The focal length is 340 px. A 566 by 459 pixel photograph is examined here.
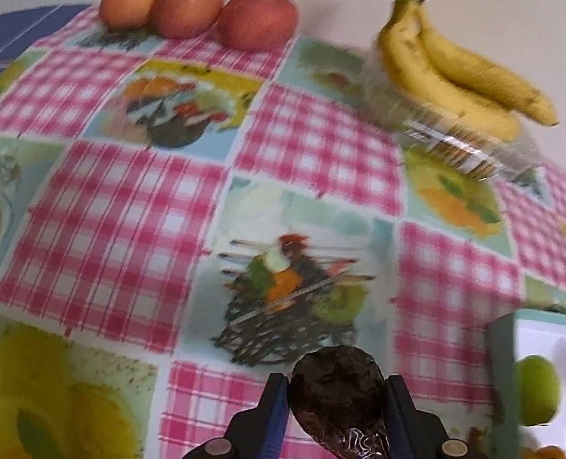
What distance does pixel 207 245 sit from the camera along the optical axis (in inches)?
7.64

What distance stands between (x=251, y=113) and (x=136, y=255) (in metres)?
0.14

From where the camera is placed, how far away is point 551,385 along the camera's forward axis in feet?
0.50

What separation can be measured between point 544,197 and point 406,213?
10.27 inches

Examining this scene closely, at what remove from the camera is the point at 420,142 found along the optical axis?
0.28m

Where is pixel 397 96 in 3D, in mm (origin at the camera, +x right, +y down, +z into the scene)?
(88, -111, 251)

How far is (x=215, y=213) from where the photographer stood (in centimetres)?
20.5

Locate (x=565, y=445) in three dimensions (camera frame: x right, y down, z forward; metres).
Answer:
(0.231, 0.169, 0.163)

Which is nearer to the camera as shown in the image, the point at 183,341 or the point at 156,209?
the point at 183,341

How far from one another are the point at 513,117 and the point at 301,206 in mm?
237

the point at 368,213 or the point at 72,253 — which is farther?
the point at 368,213

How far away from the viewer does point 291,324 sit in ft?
0.59

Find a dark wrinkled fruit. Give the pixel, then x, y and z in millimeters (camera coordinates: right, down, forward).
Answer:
(342, 418), at (18, 60, 96)

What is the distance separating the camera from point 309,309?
0.19m

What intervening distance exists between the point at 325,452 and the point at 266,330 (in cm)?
7.2

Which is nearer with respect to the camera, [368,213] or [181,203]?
[181,203]

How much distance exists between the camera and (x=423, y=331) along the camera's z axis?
196 mm

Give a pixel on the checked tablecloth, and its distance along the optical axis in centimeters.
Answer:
(115,213), 19.2 centimeters

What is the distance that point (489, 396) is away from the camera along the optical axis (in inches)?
7.10
